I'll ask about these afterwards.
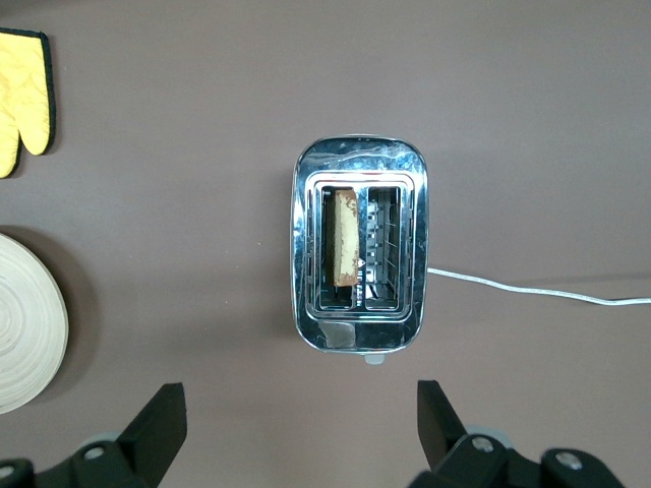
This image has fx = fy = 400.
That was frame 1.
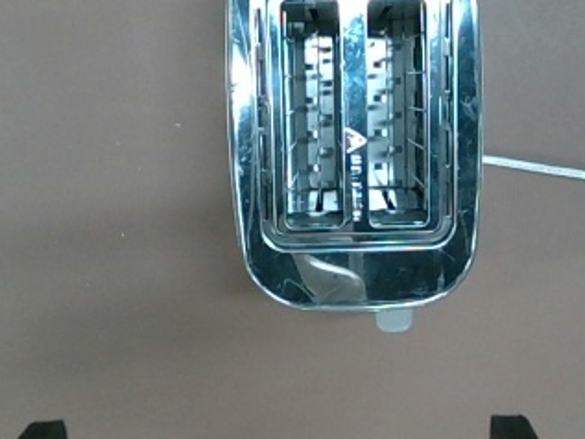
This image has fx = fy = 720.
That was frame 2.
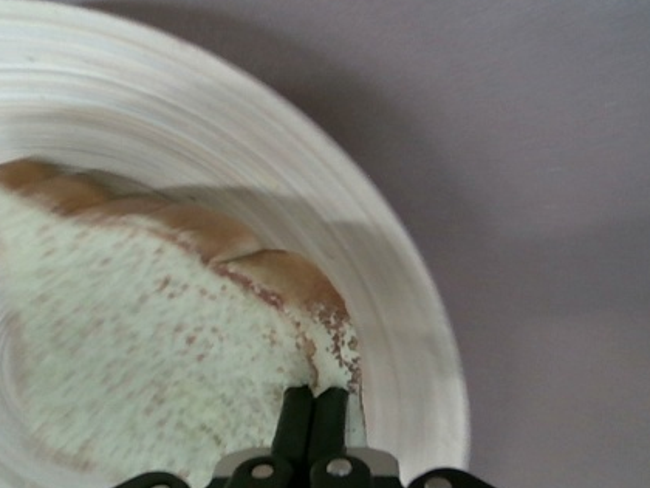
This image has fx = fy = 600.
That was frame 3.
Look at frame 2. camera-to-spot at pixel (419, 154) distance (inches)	18.0
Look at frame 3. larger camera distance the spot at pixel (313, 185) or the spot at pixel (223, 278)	spot at pixel (313, 185)
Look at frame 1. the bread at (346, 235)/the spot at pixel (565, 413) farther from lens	spot at pixel (565, 413)
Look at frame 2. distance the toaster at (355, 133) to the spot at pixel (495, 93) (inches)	8.7
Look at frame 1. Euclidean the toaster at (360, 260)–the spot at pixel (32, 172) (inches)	22.0
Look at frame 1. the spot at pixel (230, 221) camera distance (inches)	24.5
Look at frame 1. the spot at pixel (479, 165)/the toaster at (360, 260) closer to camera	toaster at (360, 260)
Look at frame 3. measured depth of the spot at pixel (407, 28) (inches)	8.1
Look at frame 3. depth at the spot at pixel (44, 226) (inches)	7.2
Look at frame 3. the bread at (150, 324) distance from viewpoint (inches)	7.1
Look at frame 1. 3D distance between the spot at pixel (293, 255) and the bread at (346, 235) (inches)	3.0
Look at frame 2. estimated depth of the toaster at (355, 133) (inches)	17.0
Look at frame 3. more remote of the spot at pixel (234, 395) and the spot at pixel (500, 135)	spot at pixel (500, 135)
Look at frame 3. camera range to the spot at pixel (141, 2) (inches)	8.3
